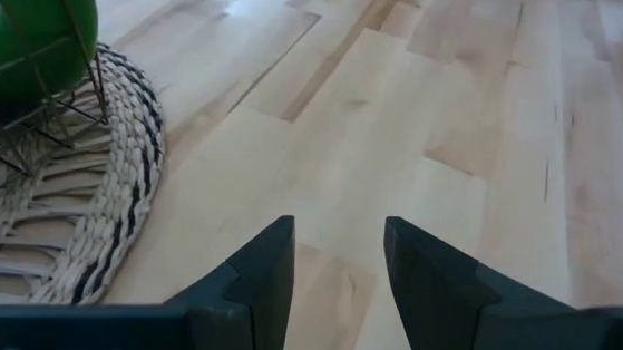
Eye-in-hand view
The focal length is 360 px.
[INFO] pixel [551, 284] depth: 18 cm
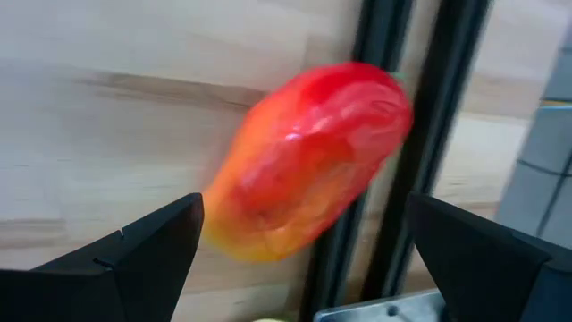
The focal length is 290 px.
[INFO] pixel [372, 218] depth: 21 cm
